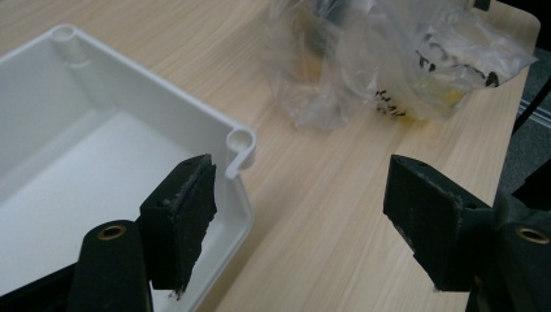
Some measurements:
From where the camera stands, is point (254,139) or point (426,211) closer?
point (426,211)
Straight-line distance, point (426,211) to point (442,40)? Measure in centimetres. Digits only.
24.5
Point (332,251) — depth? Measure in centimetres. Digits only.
22.9
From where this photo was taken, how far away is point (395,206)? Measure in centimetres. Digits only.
9.4
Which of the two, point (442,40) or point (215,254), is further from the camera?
point (442,40)
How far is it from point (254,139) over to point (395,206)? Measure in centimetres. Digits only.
10.6
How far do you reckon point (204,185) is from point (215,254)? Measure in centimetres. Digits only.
14.3
